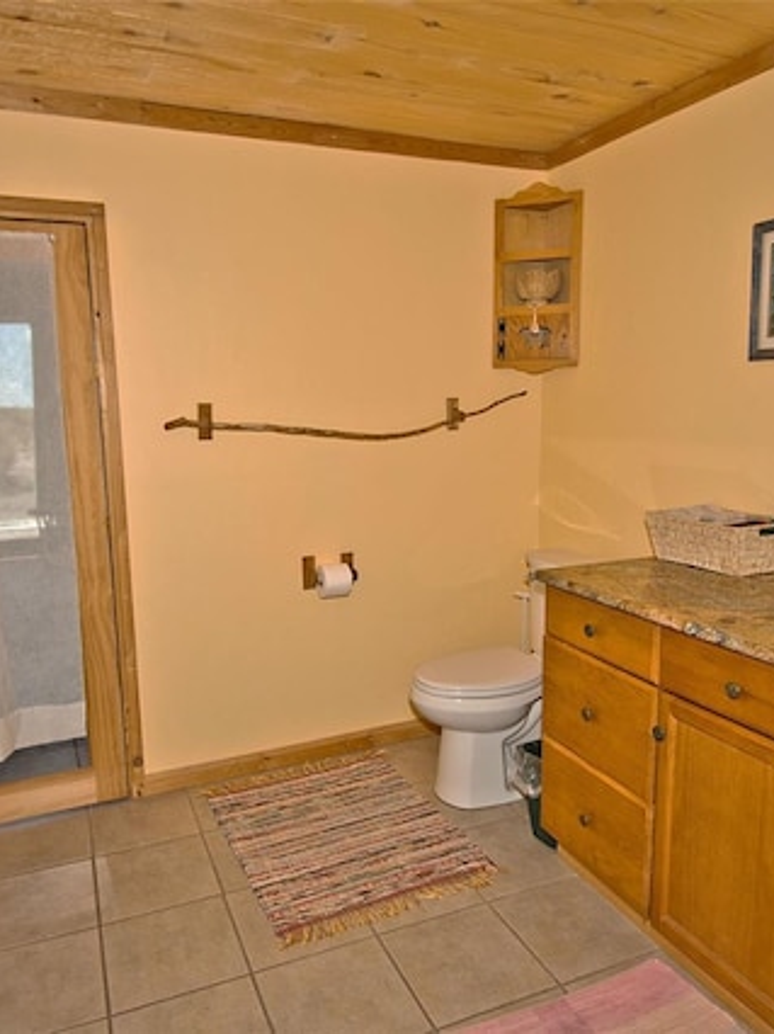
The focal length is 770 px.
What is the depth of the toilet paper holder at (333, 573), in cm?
295.9
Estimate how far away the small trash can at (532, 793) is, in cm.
265.2
